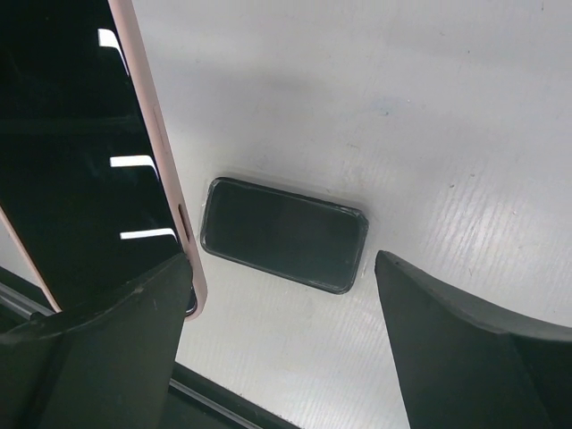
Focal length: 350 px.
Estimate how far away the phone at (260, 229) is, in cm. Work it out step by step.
Real span ≈ 15.1 cm
Opposite edges: (204, 215), (360, 255)
Span in pixels = √((360 − 204)² + (255 − 215)²) = 161 px
Distance from the camera = focal length × real span ÷ span in pixels = 350 × 15.1 ÷ 161 = 32.8 cm
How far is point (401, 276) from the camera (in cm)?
11.6
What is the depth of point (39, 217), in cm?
13.7
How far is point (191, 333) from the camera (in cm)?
36.4
